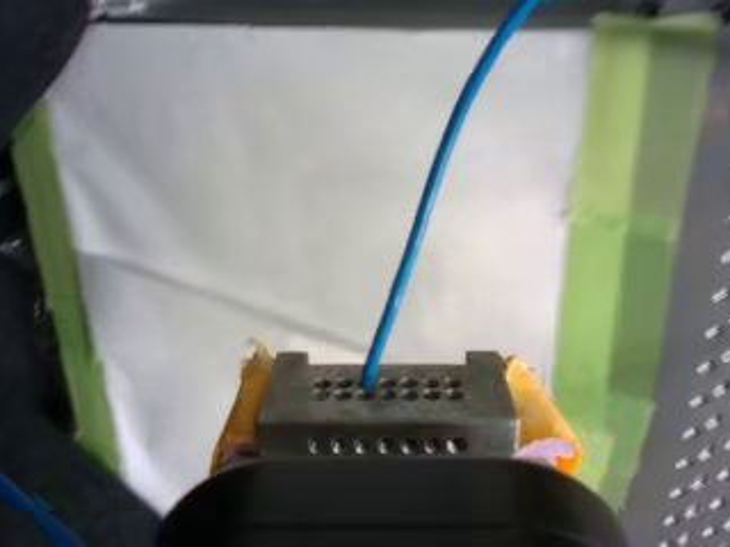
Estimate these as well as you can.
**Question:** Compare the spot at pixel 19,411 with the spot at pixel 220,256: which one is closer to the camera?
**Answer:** spot at pixel 220,256

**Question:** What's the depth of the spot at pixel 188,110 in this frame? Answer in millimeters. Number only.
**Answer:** 433

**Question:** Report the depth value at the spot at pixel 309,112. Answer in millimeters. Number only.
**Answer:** 392

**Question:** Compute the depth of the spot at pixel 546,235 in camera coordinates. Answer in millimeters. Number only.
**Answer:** 352

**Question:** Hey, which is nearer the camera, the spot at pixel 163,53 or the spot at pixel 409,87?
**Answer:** spot at pixel 409,87

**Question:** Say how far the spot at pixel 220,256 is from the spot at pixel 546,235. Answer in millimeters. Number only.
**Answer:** 225

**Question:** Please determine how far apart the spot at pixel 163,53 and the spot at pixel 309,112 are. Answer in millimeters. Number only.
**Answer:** 106

